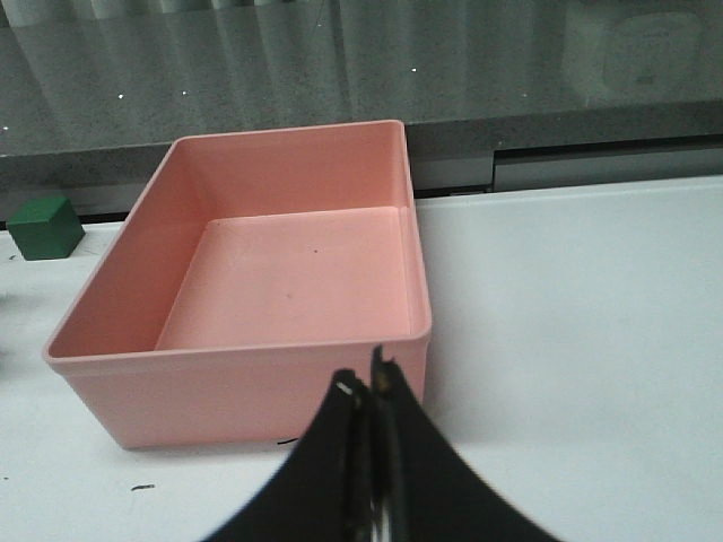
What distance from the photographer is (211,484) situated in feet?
1.235

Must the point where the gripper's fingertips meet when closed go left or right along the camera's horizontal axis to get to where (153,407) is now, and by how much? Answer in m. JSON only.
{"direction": "left", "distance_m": 0.137}

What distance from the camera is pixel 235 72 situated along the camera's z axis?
0.761 m

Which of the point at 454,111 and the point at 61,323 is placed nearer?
the point at 61,323

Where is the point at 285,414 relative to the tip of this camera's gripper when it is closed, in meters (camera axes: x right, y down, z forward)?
(-0.052, 0.074, 0.259)

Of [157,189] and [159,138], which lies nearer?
[157,189]

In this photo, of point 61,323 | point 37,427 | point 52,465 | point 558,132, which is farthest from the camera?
point 558,132

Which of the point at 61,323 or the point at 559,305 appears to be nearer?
the point at 61,323

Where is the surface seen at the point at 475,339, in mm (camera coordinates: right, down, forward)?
(97, 67, 459)

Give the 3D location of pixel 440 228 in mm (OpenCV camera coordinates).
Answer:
(87, -31, 588)

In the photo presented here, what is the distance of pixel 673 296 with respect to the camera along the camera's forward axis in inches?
18.85

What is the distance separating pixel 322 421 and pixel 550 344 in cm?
39.3

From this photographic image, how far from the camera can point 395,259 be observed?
55.0 centimetres

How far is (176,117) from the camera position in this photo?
0.650 metres

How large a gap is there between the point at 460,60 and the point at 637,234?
12.74 inches

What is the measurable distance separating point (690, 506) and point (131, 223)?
1.459ft

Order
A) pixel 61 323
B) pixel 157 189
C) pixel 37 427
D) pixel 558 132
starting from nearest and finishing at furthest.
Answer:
pixel 61 323, pixel 37 427, pixel 157 189, pixel 558 132

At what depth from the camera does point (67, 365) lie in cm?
33.7

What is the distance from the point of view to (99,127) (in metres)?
0.647

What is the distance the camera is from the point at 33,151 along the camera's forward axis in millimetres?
608

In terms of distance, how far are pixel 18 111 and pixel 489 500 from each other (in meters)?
0.808

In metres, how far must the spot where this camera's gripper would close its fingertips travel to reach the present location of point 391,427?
0.029

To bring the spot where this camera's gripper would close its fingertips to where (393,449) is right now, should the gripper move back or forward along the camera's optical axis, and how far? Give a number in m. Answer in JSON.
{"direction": "back", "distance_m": 0.035}

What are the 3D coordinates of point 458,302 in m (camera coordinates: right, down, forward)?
(0.089, 0.039, 0.495)

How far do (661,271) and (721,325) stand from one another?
73 millimetres

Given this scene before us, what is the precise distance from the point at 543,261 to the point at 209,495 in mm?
353

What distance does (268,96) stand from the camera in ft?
2.242
